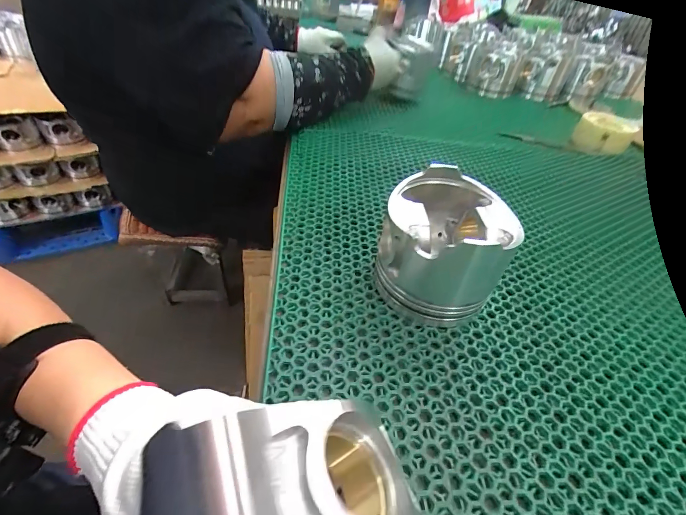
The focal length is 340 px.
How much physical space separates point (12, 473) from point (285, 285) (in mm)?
223

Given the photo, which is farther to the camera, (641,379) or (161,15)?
(161,15)

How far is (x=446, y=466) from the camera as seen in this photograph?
0.228 meters

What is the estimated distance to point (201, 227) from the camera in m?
0.858

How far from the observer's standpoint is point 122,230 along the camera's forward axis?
80.2cm

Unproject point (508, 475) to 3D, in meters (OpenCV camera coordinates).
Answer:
(0.110, 0.145, 0.227)

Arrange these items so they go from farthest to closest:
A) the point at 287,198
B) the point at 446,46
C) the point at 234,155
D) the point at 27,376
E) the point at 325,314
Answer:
the point at 446,46 → the point at 234,155 → the point at 287,198 → the point at 325,314 → the point at 27,376

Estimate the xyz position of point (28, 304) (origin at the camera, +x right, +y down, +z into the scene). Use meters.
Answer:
(-0.235, 0.035, 0.256)

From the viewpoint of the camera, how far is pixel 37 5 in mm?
479

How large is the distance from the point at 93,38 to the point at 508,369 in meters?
0.682

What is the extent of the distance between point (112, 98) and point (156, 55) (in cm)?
12.6

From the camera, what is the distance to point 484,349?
0.972 feet

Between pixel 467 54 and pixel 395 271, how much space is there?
818 mm

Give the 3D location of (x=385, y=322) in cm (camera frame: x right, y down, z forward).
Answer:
(3.9, 5.9, 30.9)

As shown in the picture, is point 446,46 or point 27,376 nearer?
point 27,376

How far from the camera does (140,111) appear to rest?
563 millimetres

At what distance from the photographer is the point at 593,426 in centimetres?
25.6

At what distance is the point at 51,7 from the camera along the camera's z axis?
47.8 cm

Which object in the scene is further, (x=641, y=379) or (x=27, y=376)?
(x=641, y=379)

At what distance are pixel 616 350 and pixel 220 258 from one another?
86.7 cm

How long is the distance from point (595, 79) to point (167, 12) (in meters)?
0.949

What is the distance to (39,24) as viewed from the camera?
0.496m

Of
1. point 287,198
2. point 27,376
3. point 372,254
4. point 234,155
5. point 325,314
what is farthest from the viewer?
point 234,155
